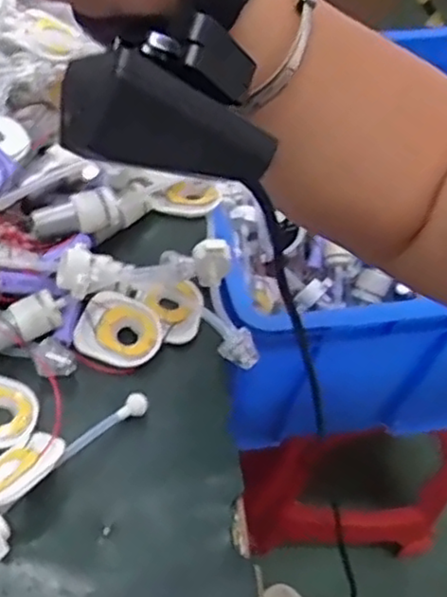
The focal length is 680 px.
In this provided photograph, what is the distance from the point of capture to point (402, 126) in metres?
0.308

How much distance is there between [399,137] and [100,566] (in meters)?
0.269

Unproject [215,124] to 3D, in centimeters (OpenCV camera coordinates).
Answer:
(-0.4, -5.5, 21.9)

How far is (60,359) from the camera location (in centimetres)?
43.4

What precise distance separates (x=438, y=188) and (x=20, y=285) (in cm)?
26.6

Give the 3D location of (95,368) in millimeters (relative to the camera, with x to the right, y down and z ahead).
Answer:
(-88, 48, 451)

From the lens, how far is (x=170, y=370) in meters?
0.465

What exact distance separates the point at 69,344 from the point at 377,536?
80.9 cm

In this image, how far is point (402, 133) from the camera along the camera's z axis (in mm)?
308

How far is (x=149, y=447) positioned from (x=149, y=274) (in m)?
0.120

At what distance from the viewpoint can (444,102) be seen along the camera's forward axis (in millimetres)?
323

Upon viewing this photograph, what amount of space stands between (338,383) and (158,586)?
340mm

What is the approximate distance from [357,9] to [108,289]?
2269mm

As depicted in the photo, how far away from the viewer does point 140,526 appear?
394 mm

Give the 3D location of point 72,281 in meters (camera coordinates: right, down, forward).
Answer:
(-0.100, -0.010, 0.436)

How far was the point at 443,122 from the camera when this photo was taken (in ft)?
1.044

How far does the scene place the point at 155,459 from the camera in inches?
16.74

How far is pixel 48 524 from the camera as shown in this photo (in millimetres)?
378
